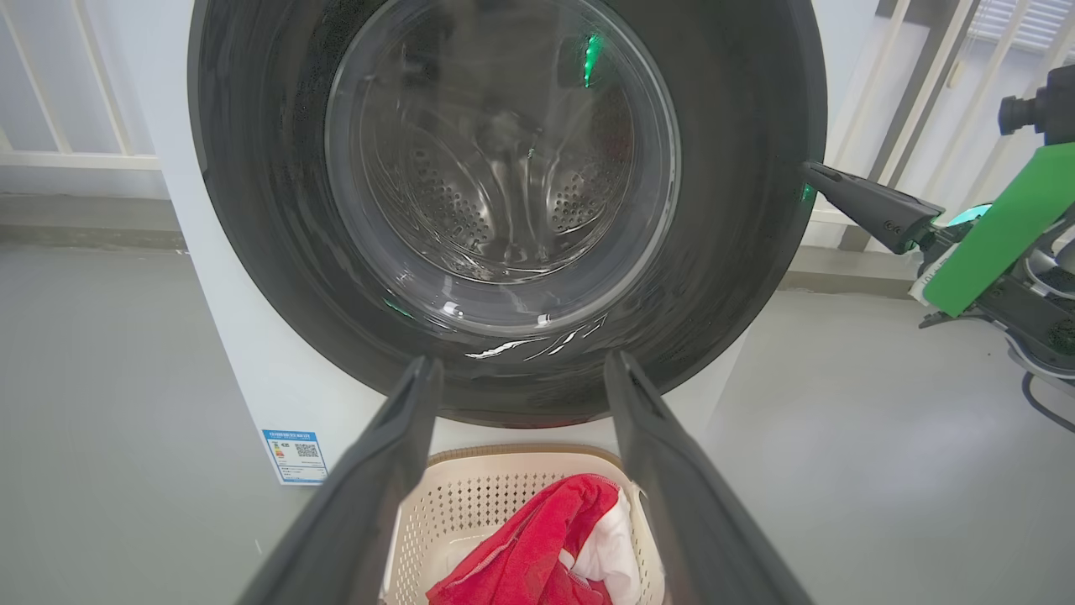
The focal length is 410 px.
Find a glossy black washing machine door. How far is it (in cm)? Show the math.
Position in the image: (739, 209)
Endpoints: (217, 213), (809, 213)
Span in the image = 809 - 217 = 592 px
Actual span: about 47.7 cm
Distance from the camera = focal length * actual span / span in the image = 410 * 47.7 / 592 = 33.0 cm
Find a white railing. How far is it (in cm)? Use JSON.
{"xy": [932, 76], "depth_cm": 119.3}
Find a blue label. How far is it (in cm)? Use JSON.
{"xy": [295, 457], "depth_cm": 54.4}
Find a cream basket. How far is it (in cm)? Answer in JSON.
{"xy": [470, 505], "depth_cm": 53.8}
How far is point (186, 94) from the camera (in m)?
0.31
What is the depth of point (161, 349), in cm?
83.4
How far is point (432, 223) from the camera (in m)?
0.44
